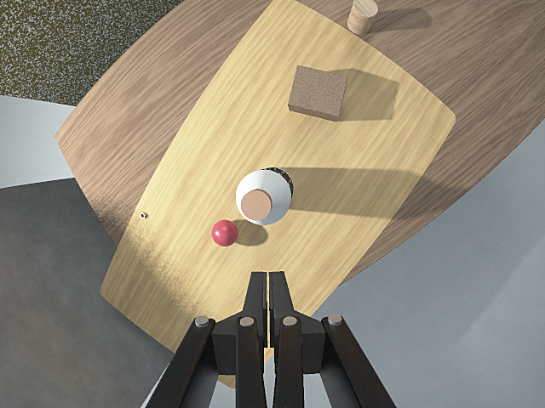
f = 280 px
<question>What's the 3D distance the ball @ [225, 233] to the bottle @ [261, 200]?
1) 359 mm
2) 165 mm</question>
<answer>2) 165 mm</answer>
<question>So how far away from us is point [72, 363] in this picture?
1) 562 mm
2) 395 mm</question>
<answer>2) 395 mm</answer>
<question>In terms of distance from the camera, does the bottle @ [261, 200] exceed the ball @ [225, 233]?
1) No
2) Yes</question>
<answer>1) No</answer>
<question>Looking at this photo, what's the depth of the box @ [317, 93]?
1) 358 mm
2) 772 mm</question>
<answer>1) 358 mm</answer>
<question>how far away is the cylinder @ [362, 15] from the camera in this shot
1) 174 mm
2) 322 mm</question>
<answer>2) 322 mm</answer>
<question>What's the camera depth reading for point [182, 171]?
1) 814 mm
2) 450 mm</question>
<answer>2) 450 mm</answer>
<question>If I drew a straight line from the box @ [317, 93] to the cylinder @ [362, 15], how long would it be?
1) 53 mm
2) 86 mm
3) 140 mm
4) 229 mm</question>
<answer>3) 140 mm</answer>
